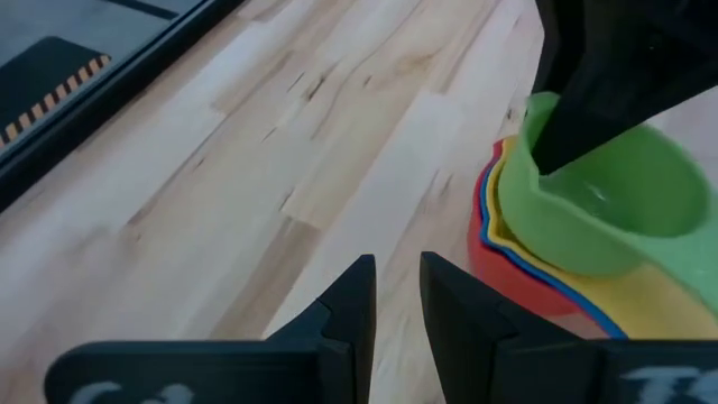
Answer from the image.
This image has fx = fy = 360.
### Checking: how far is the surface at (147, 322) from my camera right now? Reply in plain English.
About 8.6 in.

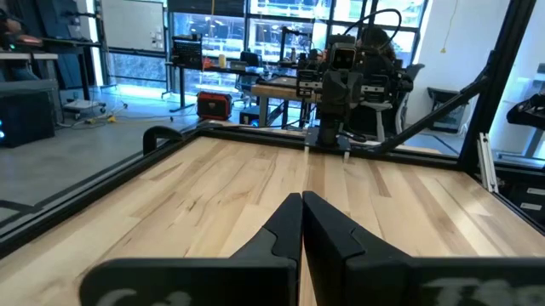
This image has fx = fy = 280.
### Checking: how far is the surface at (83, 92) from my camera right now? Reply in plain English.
About 179.4 in.

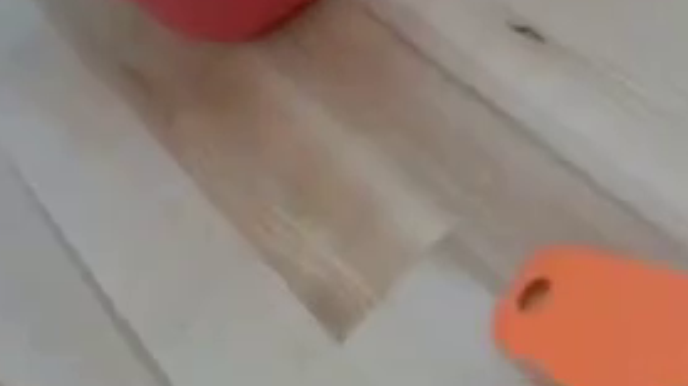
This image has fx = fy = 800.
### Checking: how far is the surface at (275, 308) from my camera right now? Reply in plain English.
About 9.4 in.

